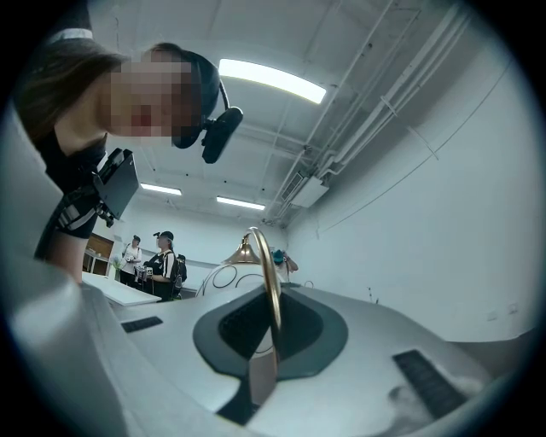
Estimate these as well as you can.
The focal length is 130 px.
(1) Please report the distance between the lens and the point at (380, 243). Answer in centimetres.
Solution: about 144.6cm
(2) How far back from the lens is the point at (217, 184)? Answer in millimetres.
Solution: about 3182mm
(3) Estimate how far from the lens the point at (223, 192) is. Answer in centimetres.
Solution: about 346.8cm
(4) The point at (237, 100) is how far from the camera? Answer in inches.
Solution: about 63.9in
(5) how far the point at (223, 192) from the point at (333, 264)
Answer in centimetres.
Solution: about 329.1cm
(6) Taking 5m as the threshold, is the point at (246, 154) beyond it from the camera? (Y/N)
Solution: N
